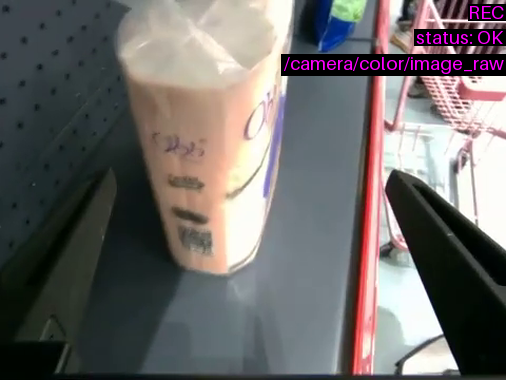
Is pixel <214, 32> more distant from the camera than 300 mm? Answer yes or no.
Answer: no
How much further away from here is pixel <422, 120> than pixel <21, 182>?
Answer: The extra depth of pixel <422, 120> over pixel <21, 182> is 1540 mm.
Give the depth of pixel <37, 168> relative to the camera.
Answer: Pixel <37, 168> has a depth from the camera of 315 mm.
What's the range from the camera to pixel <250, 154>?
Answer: In this image, the depth of pixel <250, 154> is roughly 179 mm.
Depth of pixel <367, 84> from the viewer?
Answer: Relative to the camera, pixel <367, 84> sits at a depth of 434 mm.
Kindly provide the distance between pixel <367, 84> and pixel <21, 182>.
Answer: Pixel <367, 84> and pixel <21, 182> sit about 394 mm from each other.
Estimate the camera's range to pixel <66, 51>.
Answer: From the lens, pixel <66, 51> is about 335 mm away.
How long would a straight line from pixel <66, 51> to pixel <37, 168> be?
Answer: Going straight from pixel <66, 51> to pixel <37, 168> covers 122 mm.
